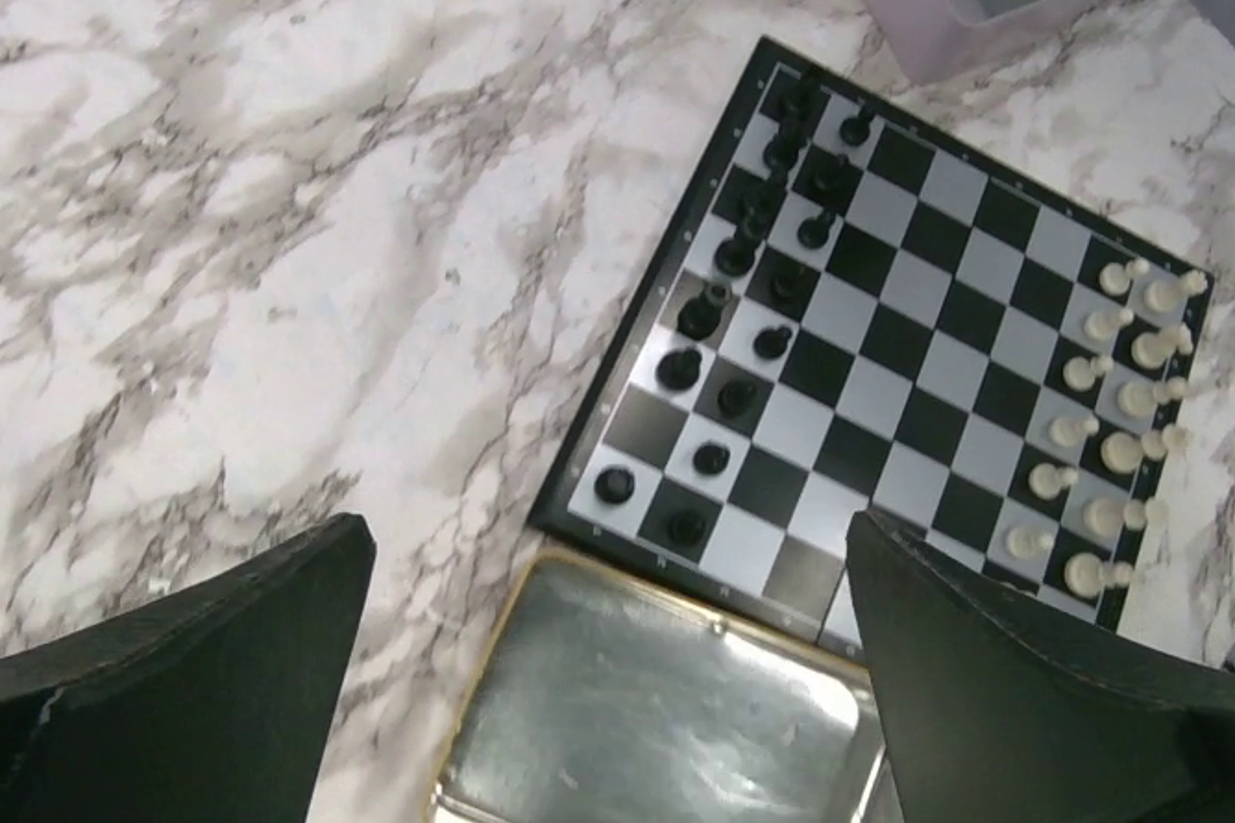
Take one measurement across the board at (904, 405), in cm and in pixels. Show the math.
Physical size ~ 25.3 cm
Edge pixels: (643, 279), (1098, 499)
Apparent size = sqrt((1098 - 643)**2 + (499 - 279)**2) = 505 px
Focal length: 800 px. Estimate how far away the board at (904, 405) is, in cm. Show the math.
Depth = focal length * physical size / apparent size = 800 * 25.3 / 505 = 40.1 cm
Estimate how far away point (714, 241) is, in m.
0.39
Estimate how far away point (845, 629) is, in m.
0.37
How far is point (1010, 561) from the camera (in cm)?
38.6
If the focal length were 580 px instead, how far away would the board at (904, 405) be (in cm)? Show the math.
Depth = focal length * physical size / apparent size = 580 * 25.3 / 505 = 29.1 cm
